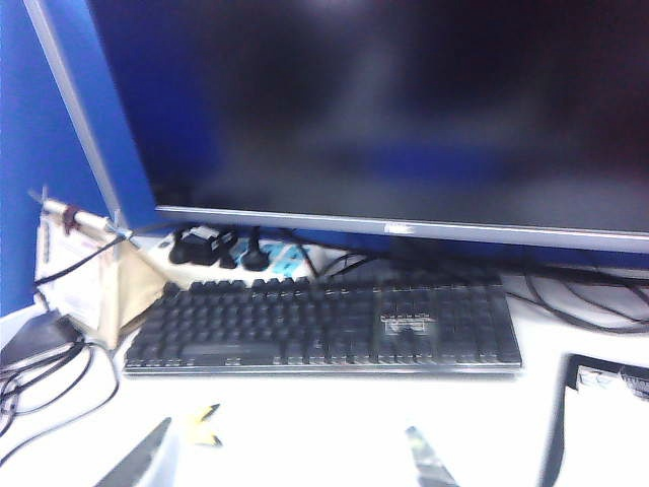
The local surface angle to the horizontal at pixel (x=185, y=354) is 12 deg.
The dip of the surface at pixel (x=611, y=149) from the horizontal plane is 83 deg.
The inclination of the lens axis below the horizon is 31 deg.
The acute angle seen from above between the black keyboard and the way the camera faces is 78 deg.
